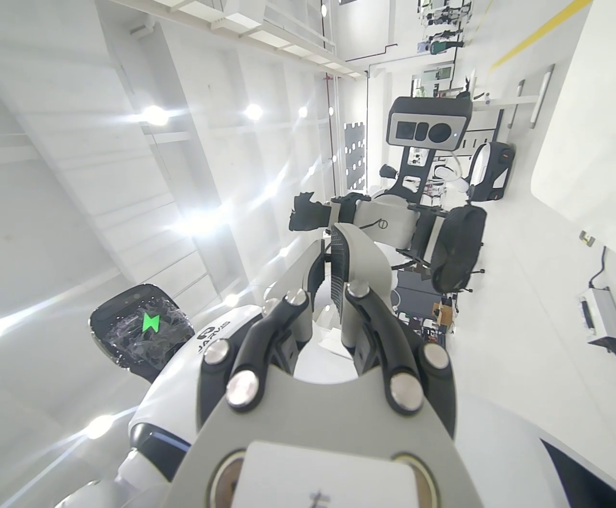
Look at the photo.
- Figure out whether the surface at x=487, y=177 or the surface at x=175, y=108 is nearer the camera.
= surface at x=487, y=177
- Going by depth from the camera, is the surface at x=390, y=57 the nearer one relative to the surface at x=514, y=60? Answer yes or no.
= no
- From the camera's viewpoint, is the surface at x=249, y=59 closer in than the surface at x=422, y=405? Answer yes or no.
= no
- the camera and the surface at x=337, y=48 less than 10 metres apart? Answer yes or no.
= yes
- What's the 3D distance the surface at x=422, y=405 to the surface at x=390, y=57? (in meters) Digits only.
= 8.09
